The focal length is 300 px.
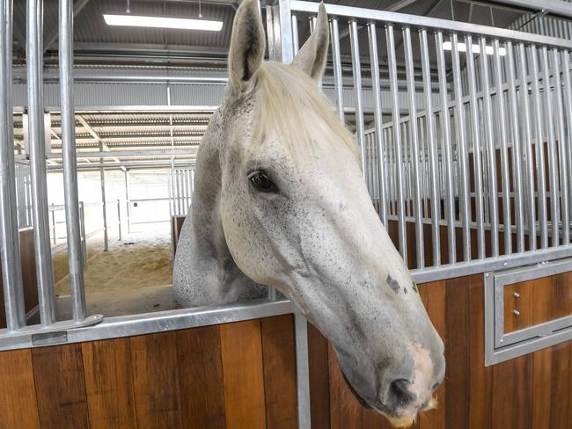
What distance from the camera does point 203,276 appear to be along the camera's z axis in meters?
1.03

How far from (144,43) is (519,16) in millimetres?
8026

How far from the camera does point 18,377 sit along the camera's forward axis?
2.18ft

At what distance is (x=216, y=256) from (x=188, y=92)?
24.9 ft

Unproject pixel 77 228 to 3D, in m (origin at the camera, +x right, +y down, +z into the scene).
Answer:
(-0.52, 0.03, 0.75)

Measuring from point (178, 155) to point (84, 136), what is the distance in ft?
24.3

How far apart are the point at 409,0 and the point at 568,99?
4.84 metres

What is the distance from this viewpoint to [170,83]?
7.07 m

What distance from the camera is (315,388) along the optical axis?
0.88 meters

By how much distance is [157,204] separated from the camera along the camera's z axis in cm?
1666

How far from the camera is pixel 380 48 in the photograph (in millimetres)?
7207

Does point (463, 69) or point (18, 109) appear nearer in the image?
point (18, 109)

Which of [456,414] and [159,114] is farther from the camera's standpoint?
[159,114]

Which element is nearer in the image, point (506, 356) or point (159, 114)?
point (506, 356)

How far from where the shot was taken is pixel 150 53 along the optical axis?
655 centimetres

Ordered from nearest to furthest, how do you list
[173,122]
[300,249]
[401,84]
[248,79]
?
[300,249], [248,79], [401,84], [173,122]

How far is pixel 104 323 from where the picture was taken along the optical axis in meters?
0.71

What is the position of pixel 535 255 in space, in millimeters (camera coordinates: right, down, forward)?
(976, 160, 1175)

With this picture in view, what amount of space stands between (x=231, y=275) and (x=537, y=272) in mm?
1177

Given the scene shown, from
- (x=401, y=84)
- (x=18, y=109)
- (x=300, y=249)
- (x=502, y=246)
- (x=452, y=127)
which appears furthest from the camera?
(x=401, y=84)

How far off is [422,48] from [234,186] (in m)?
0.86

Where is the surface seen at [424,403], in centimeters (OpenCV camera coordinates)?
(24, 32, 51)

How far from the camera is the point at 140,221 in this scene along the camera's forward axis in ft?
49.8
